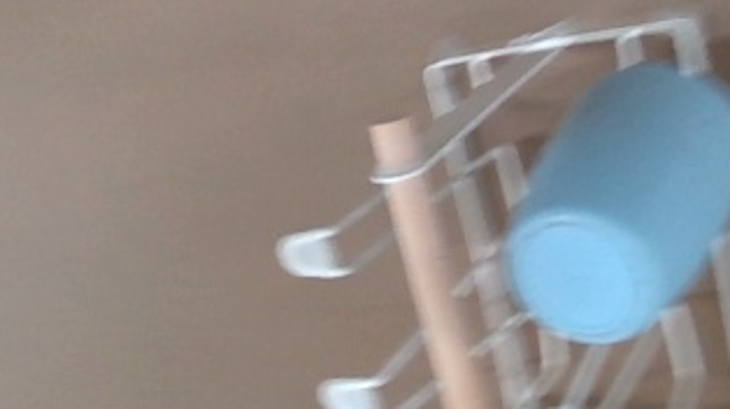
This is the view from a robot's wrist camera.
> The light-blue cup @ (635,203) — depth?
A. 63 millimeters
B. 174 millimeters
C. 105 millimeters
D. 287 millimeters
D
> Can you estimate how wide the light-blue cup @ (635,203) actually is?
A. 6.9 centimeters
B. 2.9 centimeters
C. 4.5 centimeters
A
